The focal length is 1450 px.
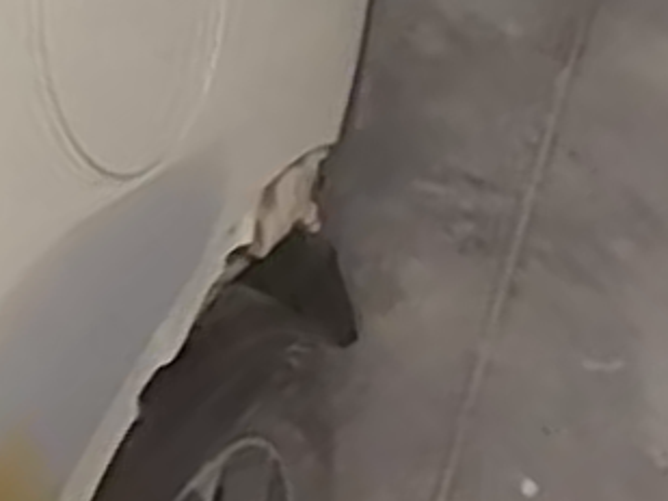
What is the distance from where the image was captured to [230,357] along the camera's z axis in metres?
1.097

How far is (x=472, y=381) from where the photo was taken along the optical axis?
5.589ft

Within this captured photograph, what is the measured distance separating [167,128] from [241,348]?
38.0cm

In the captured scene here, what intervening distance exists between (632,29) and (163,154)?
1250 millimetres

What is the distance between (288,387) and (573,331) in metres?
0.608

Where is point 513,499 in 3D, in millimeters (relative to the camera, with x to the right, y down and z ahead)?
(202, 280, 1628)

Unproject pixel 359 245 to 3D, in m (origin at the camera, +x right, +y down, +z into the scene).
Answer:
(0.033, -0.007, 1.800)

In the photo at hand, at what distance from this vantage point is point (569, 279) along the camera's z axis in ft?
5.790

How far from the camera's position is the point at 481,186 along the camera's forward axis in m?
1.824

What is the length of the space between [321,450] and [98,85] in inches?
27.35

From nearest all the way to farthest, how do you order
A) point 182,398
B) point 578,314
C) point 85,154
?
point 85,154 < point 182,398 < point 578,314

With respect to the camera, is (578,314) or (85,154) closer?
(85,154)

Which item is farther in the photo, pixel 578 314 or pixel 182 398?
pixel 578 314

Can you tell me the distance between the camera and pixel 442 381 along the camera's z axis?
5.607 ft

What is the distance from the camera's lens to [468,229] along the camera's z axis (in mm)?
1811

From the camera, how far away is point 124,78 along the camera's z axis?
2.378ft

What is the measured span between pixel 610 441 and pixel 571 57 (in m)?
0.527

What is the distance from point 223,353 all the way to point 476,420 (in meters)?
0.651

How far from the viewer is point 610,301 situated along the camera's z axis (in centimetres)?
174.6

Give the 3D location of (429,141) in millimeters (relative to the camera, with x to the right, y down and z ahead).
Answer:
(121, -139, 1839)

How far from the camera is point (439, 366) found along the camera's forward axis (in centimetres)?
171.9

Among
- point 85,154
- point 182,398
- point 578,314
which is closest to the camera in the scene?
point 85,154
